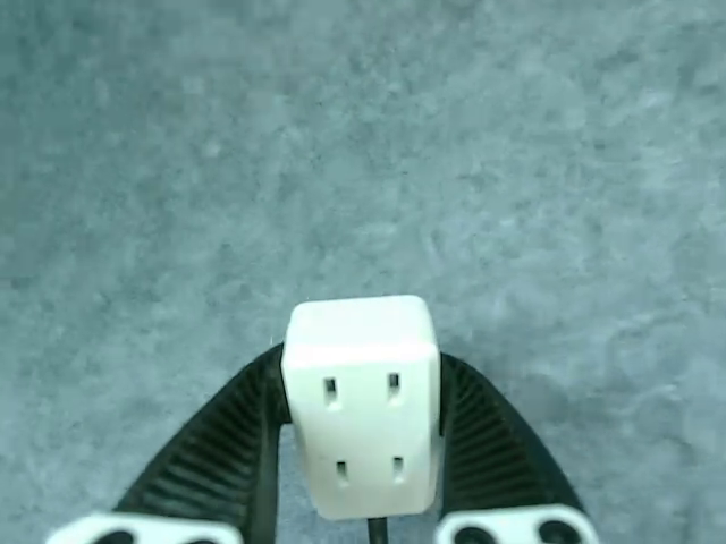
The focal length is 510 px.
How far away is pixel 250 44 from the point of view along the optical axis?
5.31 inches

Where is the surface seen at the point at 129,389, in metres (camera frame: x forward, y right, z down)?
(0.172, -0.083, 0.039)

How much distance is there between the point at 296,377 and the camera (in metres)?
0.10

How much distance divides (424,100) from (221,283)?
0.260 ft

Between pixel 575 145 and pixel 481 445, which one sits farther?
pixel 575 145

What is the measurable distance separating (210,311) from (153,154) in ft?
0.16

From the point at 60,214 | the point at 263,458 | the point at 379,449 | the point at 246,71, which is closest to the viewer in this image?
the point at 263,458

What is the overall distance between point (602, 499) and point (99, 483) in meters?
0.17

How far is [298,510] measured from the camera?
0.552ft

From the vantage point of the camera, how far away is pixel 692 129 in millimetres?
117

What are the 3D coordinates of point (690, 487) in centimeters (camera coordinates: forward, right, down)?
(13.6, 8.4, 5.8)

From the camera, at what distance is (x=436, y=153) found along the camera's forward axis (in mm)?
131

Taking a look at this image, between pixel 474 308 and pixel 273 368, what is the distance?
5.6cm

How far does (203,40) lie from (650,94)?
0.11 metres

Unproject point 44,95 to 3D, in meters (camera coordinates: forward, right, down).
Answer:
(0.152, -0.099, -0.053)

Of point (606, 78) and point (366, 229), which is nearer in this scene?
point (606, 78)

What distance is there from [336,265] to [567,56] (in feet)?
0.26

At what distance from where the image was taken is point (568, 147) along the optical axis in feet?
0.41

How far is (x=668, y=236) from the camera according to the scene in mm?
123

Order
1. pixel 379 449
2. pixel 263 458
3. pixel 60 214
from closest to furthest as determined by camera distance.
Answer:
pixel 263 458, pixel 379 449, pixel 60 214

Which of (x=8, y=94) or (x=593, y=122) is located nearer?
(x=593, y=122)

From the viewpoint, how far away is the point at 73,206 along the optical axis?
0.524ft

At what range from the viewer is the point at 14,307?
17.5 cm
